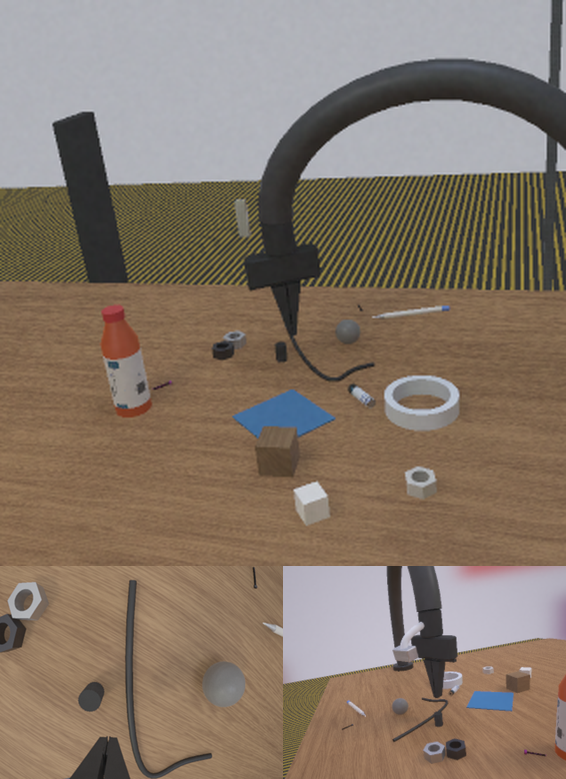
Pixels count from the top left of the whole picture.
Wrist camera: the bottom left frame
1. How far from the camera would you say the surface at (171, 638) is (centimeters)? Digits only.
15.2
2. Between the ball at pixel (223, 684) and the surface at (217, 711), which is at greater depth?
surface at (217, 711)
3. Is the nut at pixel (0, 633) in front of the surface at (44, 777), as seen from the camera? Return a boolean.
true
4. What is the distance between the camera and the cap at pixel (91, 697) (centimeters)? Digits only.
12.5
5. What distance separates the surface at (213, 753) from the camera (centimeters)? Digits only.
17.9
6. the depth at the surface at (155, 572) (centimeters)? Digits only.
14.1
